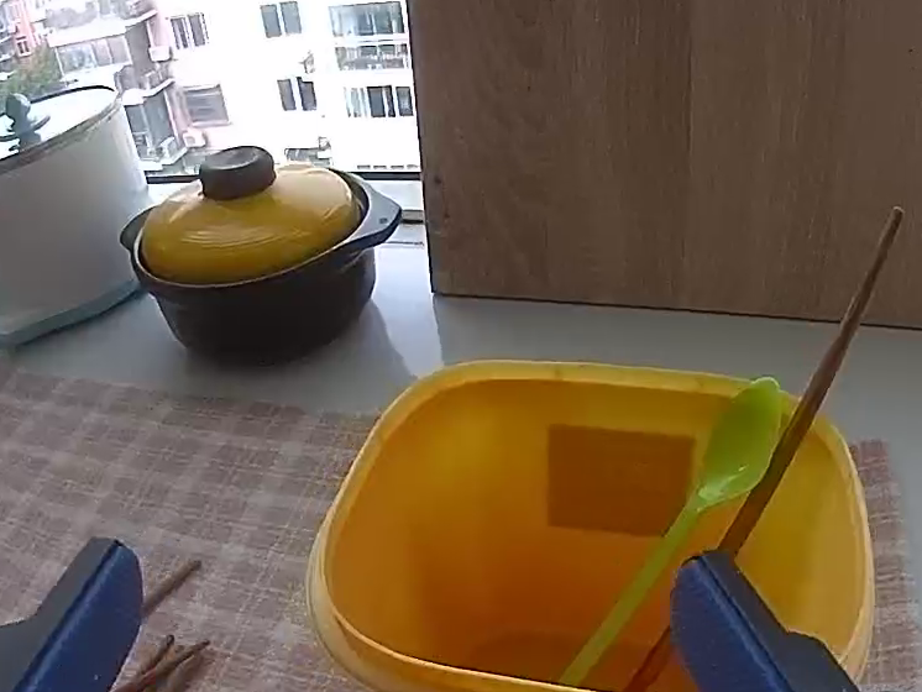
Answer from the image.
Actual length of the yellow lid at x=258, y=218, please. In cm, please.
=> Roughly 14.2 cm.
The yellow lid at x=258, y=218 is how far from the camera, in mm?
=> Roughly 460 mm.
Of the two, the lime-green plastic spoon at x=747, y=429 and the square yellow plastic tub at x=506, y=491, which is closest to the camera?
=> The lime-green plastic spoon.
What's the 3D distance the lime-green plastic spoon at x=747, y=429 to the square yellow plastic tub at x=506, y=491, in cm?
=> Roughly 9.0 cm.
